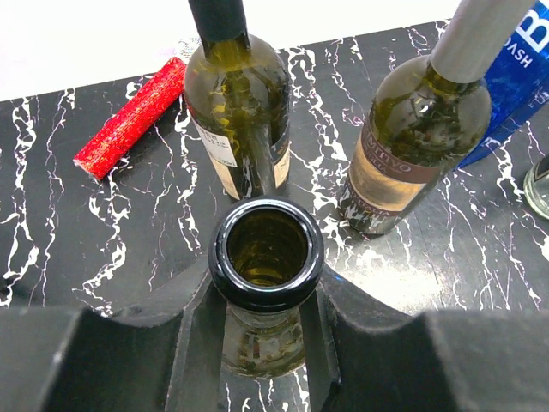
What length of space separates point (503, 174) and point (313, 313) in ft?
1.32

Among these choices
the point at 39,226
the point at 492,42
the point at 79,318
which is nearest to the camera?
the point at 79,318

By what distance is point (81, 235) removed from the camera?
1.317ft

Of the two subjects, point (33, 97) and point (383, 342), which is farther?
point (33, 97)

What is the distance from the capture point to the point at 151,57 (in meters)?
0.47

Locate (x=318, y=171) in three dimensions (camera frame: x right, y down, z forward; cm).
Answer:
(6.1, -4.6, 41.0)

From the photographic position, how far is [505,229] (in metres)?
0.37

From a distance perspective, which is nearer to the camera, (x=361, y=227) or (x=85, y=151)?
(x=361, y=227)

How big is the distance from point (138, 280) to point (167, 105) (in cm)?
22.5

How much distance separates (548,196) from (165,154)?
0.45m

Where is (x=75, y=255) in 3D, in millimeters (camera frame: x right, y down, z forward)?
(-227, 55, 393)

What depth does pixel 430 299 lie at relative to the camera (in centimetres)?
35.0

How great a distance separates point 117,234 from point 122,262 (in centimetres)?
3.5

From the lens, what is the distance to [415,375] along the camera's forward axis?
0.130 ft

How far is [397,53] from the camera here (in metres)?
0.47

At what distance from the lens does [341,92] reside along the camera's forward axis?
44.8 cm

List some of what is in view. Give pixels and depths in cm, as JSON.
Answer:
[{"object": "upright wine bottle", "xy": [267, 245], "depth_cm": 12.4}]

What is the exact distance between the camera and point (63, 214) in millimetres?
413
